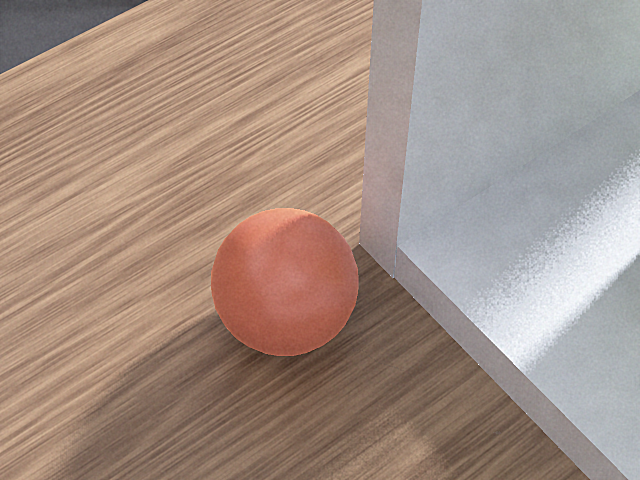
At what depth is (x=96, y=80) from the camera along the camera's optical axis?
38.0cm

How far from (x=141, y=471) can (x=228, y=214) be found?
0.282 feet

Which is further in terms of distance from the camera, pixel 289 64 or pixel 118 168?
pixel 289 64

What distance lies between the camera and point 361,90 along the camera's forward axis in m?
0.38

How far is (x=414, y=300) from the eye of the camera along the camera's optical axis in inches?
13.03

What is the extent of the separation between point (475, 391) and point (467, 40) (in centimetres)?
9.8

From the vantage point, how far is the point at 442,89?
0.28 meters

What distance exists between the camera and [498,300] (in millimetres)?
312

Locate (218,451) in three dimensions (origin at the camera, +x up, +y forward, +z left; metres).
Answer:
(-0.056, 0.303, 0.027)

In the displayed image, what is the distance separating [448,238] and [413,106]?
0.195 feet

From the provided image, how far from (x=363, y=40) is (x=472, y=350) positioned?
0.13m

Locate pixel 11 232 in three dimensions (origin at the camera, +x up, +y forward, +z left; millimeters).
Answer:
(2, 344, 92)

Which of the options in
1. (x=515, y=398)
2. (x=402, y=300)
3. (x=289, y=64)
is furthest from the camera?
(x=289, y=64)

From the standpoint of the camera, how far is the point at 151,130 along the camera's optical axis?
0.37 m

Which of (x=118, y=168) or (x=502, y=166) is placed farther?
(x=118, y=168)

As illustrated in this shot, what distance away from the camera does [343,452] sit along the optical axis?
0.994 feet

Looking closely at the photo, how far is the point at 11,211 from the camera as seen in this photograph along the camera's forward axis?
34.9 cm

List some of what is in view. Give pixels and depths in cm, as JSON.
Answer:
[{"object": "ball", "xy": [284, 282], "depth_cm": 29.0}]
